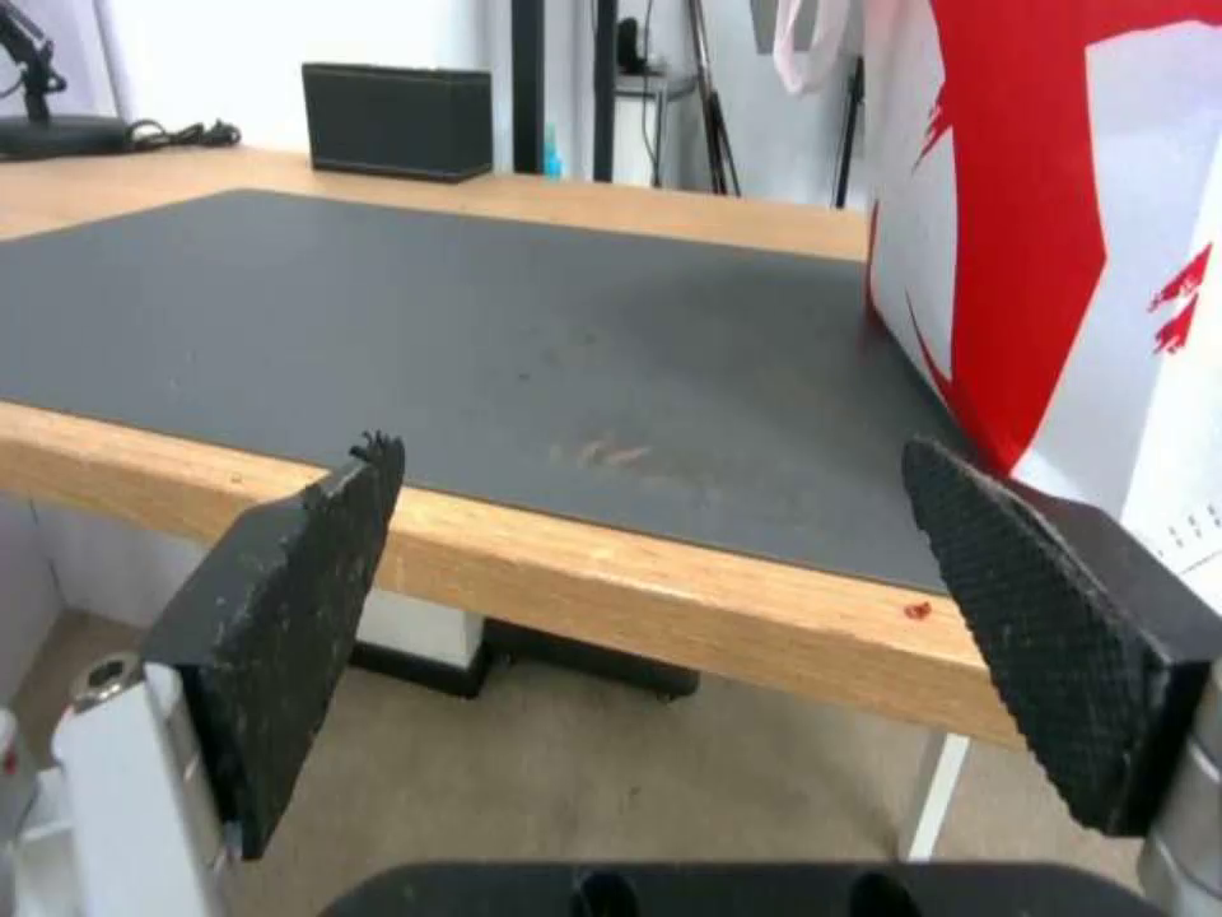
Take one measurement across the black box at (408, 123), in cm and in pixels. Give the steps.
True span ≈ 22.5 cm
Endpoints: (308, 118), (491, 128)
Apparent span = √((491 - 308)² + (128 - 118)²) = 183 px
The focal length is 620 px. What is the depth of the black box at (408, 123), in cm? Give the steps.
Depth = focal length × true span / apparent span = 620 × 22.5 / 183 = 76.2 cm
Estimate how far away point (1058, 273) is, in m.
0.227
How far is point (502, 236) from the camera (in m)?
0.556
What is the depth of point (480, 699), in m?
1.217
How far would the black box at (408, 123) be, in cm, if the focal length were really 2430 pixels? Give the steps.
Depth = focal length × true span / apparent span = 2430 × 22.5 / 183 = 298.8 cm
